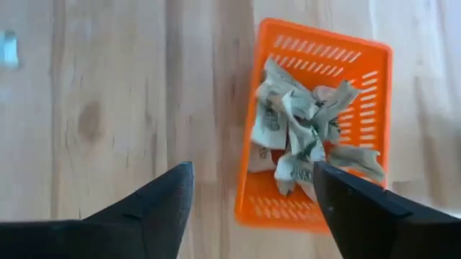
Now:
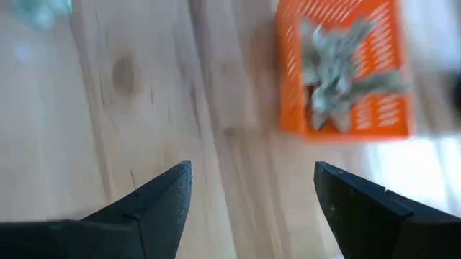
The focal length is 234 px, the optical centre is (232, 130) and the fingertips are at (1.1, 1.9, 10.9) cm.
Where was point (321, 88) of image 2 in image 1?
[290, 155]
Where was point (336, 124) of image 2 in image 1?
[307, 193]
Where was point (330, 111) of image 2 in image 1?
[298, 179]
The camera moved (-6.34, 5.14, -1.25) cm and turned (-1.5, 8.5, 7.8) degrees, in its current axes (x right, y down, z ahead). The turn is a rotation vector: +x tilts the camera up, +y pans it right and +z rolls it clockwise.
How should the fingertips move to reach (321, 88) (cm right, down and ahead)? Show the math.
Same point in image 1: (290, 155)
Lens distortion: small
Without the rotation = (290, 155) rotated by (1.5, -8.5, -7.8) degrees = (257, 143)
Disparity in x = 257 - 321 = -64 px
Pixels from centre = 257 - 232 = 25 px
Depth = (focal length × move right - pixels from centre × move ahead) / disparity = (234 × (-6.34) - 25 × (-1.25)) / (-64) = (-1483.56 - (-31.25)) / (-64) = -1452.31 / (-64) = 22.7 cm
Right of the camera = (x - centre x) × depth / focal length = (321 - 232) × 22.7 / 234 = 8.6 cm
Down from the camera = (y - centre y) × depth / focal length = (88 - 130) × 22.7 / 234 = -4.1 cm
From the fingertips = (right, down, depth) - fingertips = (8.6, -4.1, 22.7) - (1.1, 1.9, 10.9) = (7.5, -6.0, 11.8) cm
Is that point where the fingertips would close? no
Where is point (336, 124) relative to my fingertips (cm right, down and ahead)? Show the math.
Same point in image 1: (307, 193)
Lens distortion: small
Without the rotation = (307, 193) rotated by (1.5, -8.5, -7.8) degrees = (277, 176)
Disparity in x = 277 - 336 = -59 px
Pixels from centre = 277 - 232 = 45 px
Depth = (focal length × move right - pixels from centre × move ahead) / disparity = (234 × (-6.34) - 45 × (-1.25)) / (-59) = (-1483.56 - (-56.25)) / (-59) = -1427.31 / (-59) = 24.2 cm
Right of the camera = (x - centre x) × depth / focal length = (336 - 232) × 24.2 / 234 = 10.8 cm
Down from the camera = (y - centre y) × depth / focal length = (124 - 130) × 24.2 / 234 = -0.6 cm
From the fingertips = (right, down, depth) - fingertips = (10.8, -0.6, 24.2) - (1.1, 1.9, 10.9) = (9.7, -2.5, 13.3) cm
Is that point where the fingertips would close? no
